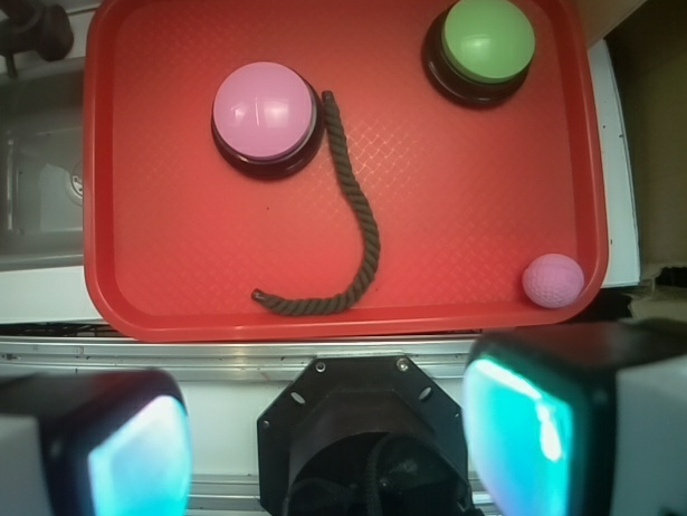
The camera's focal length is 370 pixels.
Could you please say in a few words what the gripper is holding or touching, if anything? Nothing, as far as visible.
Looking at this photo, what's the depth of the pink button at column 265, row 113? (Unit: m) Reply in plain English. Depth: 0.261 meters.
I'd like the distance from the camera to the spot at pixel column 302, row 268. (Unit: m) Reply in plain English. Roughly 0.291 meters from the viewpoint.
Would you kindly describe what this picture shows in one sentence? A tray holding two dome-topped buttons, a piece of rope and a small dimpled ball is seen from above, with parts of a gripper near the bottom of the view.
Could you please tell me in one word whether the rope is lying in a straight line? Curved
